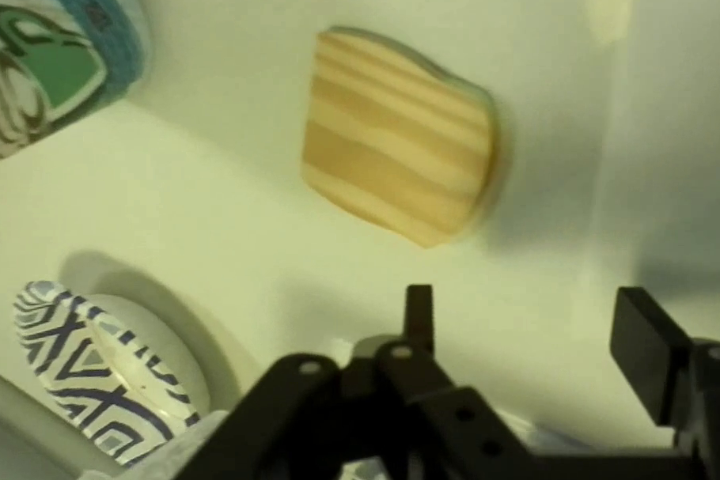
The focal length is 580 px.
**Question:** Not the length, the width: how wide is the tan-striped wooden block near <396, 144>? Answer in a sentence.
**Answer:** To grasp the tan-striped wooden block near <396, 144>, the gripper must open about 7.3 centimeters.

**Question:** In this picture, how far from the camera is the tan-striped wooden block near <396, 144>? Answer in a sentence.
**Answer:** The picture puts the tan-striped wooden block near <396, 144> at a depth of 20.0 centimeters.

